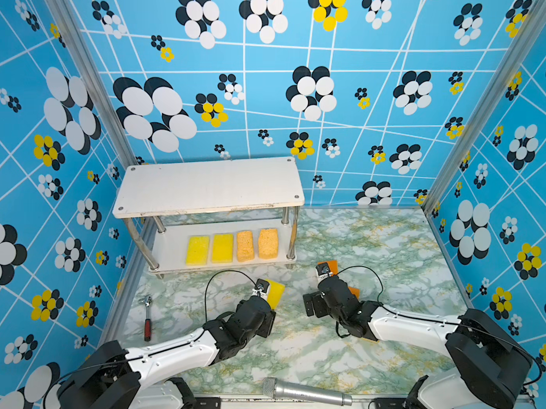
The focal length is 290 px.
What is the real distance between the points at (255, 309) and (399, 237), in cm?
74.2
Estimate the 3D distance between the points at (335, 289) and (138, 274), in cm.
73.0
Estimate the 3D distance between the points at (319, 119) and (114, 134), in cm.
69.3
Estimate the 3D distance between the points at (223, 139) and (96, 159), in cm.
41.1
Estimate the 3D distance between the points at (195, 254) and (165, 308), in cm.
20.0
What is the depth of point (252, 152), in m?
1.073
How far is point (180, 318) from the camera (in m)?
0.925
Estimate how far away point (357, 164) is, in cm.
111.9
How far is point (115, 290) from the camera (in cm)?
102.0
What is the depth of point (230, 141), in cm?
104.0
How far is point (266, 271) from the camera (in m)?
1.031
